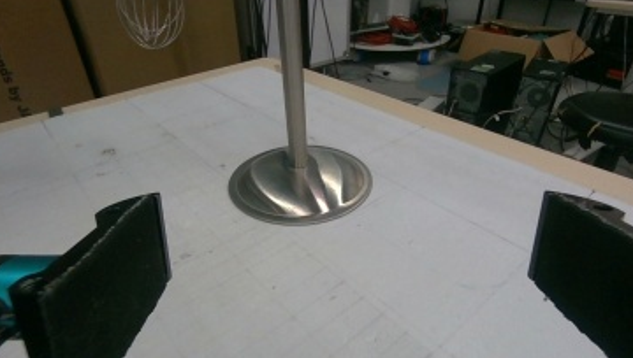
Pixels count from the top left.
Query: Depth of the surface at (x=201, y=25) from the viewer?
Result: 1.84 m
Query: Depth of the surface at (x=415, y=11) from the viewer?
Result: 3.36 m
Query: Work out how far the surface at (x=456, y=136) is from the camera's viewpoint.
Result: 0.49 m
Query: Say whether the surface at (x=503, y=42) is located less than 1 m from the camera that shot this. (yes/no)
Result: No
